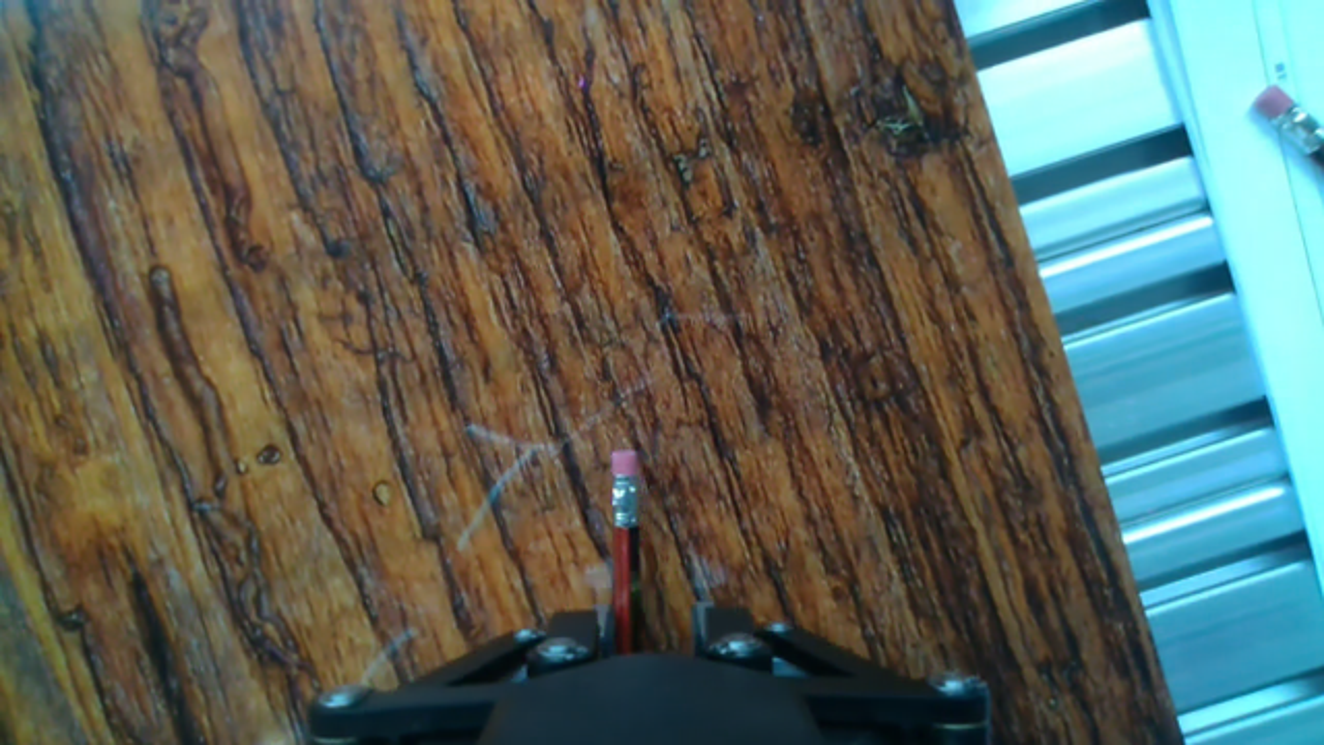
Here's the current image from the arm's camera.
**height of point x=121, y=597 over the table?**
It's 0.0 inches up.

